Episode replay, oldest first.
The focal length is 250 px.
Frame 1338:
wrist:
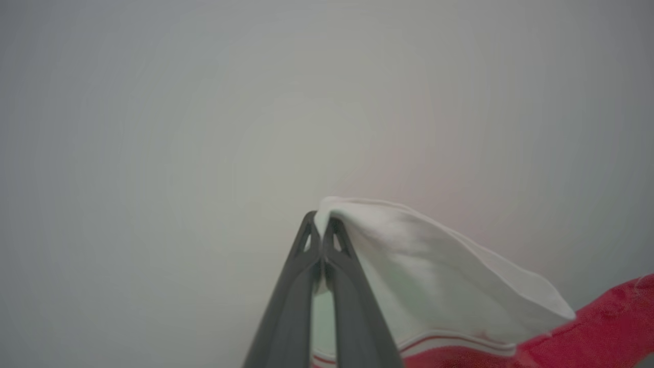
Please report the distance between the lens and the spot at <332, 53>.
around 0.234 meters
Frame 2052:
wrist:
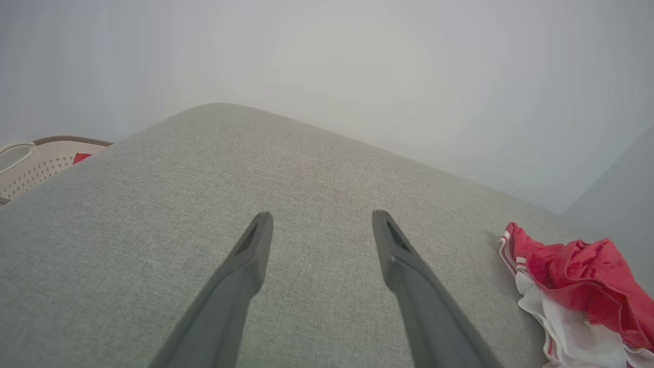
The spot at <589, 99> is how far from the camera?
around 0.545 meters
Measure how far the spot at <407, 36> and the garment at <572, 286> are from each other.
around 0.533 meters
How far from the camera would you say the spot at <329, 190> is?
around 0.307 meters
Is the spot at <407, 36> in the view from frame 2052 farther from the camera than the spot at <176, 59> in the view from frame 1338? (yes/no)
yes
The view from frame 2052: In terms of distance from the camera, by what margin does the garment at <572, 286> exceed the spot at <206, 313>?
around 0.138 meters
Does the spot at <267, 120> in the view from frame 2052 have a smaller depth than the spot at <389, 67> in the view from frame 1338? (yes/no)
no
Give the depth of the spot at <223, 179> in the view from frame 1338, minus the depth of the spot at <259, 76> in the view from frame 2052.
-0.403 meters
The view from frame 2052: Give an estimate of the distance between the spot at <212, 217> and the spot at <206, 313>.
around 0.187 meters
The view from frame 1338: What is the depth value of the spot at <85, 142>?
around 0.222 meters
